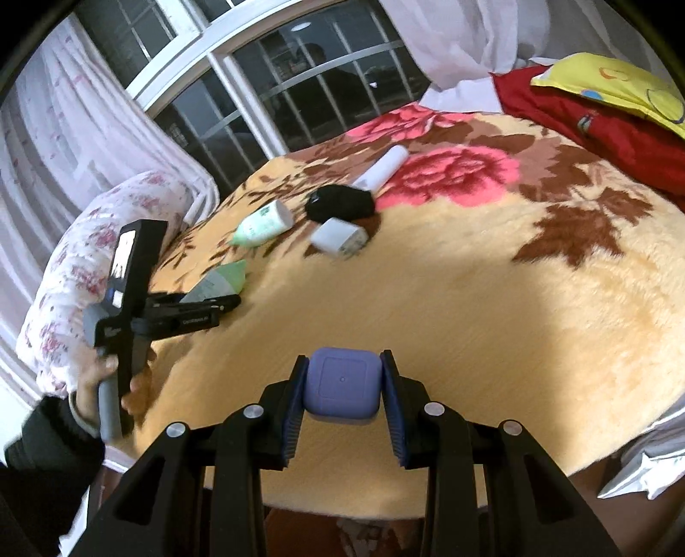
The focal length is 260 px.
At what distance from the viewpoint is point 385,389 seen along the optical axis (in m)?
0.104

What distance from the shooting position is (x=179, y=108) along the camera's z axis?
0.563 meters

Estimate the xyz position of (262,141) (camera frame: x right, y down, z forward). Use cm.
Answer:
(-21.6, -40.8, 58.2)

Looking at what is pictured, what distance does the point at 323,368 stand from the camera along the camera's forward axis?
104 millimetres

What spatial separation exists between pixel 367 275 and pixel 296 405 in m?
0.160

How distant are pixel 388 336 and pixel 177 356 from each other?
0.784ft

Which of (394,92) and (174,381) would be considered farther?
(394,92)

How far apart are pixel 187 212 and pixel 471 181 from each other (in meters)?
0.762

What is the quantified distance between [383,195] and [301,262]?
13.9 centimetres

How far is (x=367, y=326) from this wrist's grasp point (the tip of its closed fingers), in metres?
0.050

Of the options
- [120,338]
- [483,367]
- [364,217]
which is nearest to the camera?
[483,367]

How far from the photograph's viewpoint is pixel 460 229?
227 millimetres

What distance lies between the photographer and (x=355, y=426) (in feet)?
0.412

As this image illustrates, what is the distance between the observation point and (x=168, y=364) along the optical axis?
243mm

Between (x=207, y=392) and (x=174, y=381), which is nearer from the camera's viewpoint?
(x=207, y=392)

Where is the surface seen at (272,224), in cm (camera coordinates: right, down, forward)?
(-10.0, -9.9, 34.2)

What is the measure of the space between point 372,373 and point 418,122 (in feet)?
1.820

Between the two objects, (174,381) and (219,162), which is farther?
(219,162)

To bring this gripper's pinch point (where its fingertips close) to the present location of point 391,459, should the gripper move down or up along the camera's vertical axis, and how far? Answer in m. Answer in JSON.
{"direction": "down", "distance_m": 0.043}

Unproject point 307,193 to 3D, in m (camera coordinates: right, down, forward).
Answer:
(-0.067, -0.183, 0.439)

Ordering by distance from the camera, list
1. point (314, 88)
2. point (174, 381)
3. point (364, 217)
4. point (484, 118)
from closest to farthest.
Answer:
1. point (174, 381)
2. point (364, 217)
3. point (484, 118)
4. point (314, 88)

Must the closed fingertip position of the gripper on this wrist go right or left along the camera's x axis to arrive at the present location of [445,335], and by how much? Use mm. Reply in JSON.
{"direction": "right", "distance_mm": 55}

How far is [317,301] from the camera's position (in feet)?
0.763

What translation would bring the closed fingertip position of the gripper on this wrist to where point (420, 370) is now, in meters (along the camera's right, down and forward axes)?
(0.039, 0.002, 0.002)

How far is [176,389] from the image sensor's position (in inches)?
7.97

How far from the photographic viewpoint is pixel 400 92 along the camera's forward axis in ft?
1.899

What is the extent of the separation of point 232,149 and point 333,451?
35.20 inches
